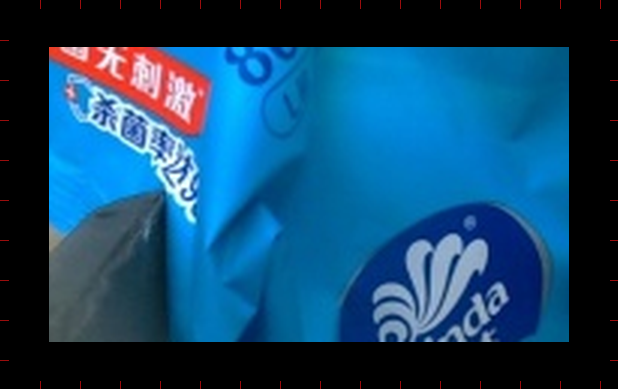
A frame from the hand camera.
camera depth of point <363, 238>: 76 mm
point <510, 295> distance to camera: 84 mm
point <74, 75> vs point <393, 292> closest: point <393, 292>
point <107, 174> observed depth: 98 mm
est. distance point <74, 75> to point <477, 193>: 62 mm
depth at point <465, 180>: 79 mm
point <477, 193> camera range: 80 mm
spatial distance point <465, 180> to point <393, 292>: 16 mm
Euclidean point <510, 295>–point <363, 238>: 23 mm
